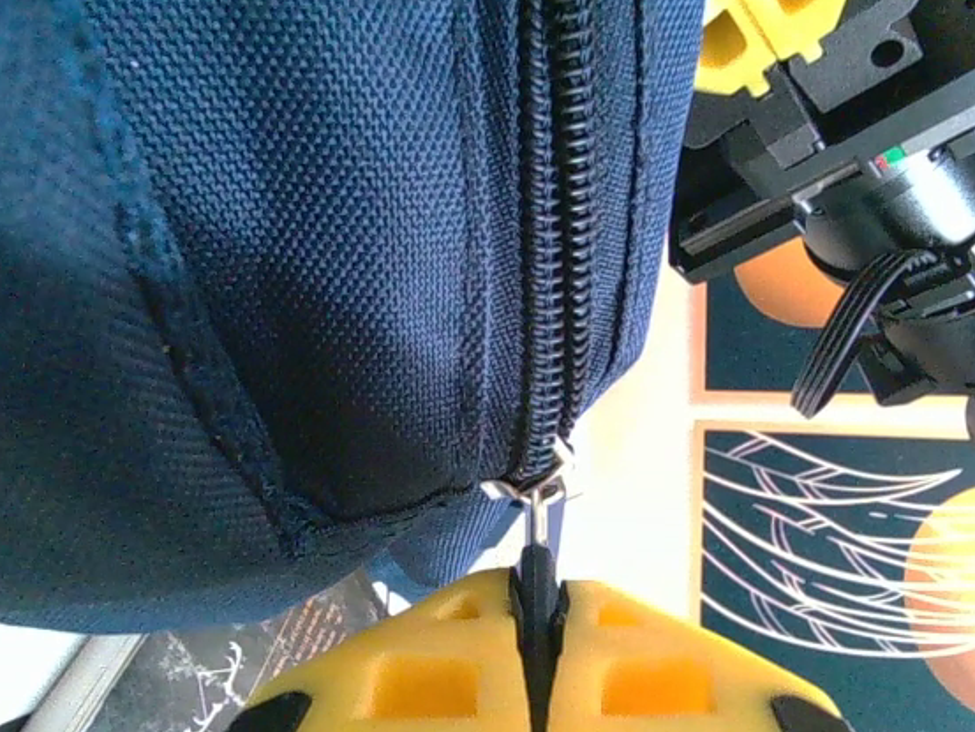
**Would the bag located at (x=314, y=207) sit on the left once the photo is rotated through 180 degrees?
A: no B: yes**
A: no

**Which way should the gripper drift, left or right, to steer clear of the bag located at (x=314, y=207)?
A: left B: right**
B: right

